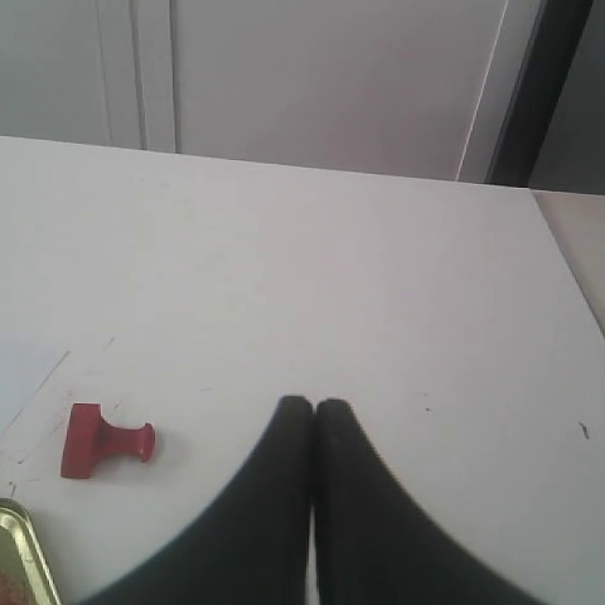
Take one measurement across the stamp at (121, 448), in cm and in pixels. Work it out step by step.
True size ≈ 5.4 cm
Opposite edges: (66, 438), (153, 454)
Apparent size = √((153 − 66)² + (454 − 438)²) = 88 px
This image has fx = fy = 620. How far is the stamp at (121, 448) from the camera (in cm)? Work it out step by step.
Distance = focal length × true size / apparent size = 620 × 5.4 / 88 = 38.0 cm
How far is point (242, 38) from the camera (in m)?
0.827
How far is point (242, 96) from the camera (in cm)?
88.0
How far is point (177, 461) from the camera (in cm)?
40.5
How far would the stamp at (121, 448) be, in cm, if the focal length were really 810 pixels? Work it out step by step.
Distance = focal length × true size / apparent size = 810 × 5.4 / 88 = 49.7 cm
